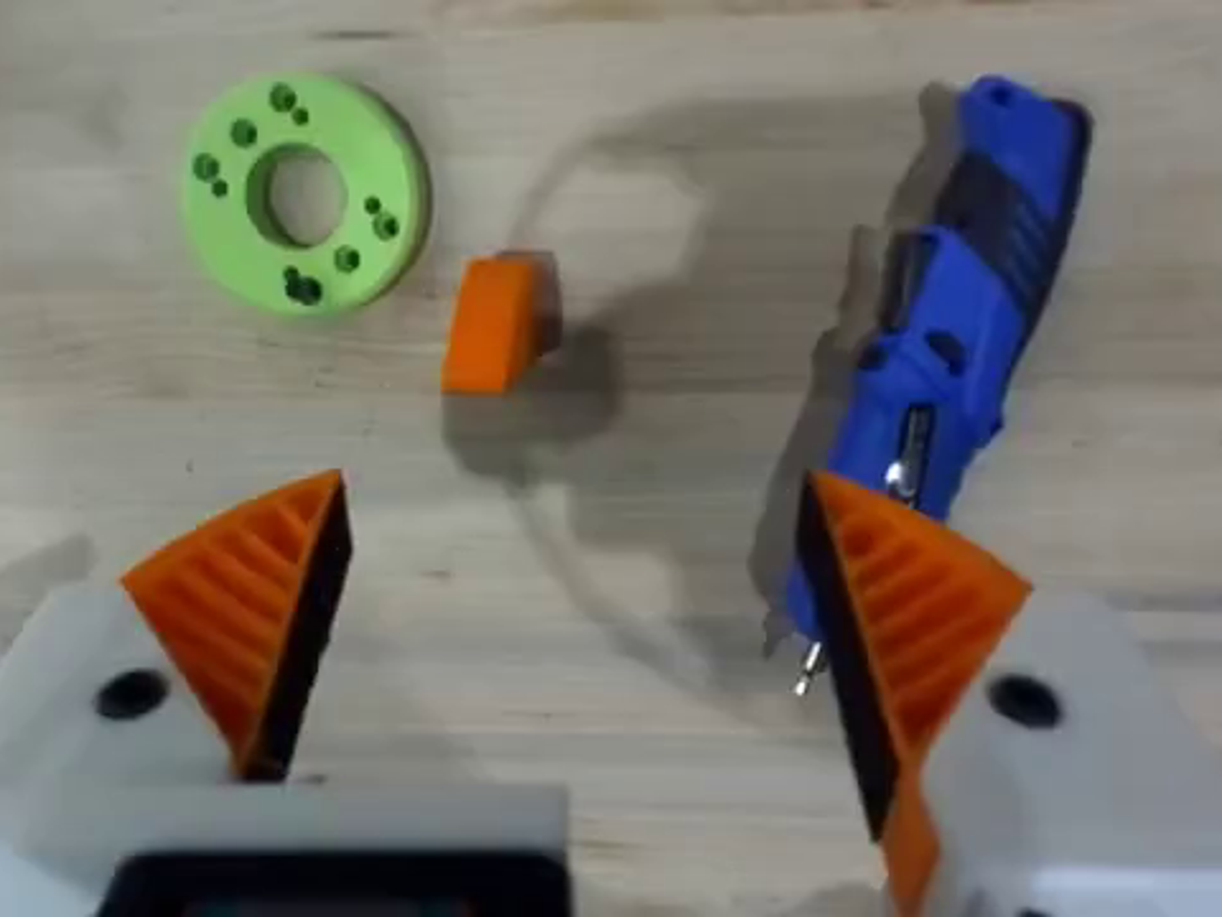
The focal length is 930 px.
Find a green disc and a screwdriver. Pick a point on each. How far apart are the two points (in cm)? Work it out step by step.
Green disc: at (306, 197), depth ≈ 35.4 cm
Screwdriver: at (950, 304), depth ≈ 31.0 cm
Offset across the image ≈ 23.1 cm
Depth offset = 35.4 − 31.0 = 4.4 cm
Total distance = √(offset across the image² + depth offset²) = √(23.1² + 4.4²) = 23.5 cm
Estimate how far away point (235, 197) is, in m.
0.338
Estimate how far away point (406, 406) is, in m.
0.370
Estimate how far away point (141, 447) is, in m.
0.382
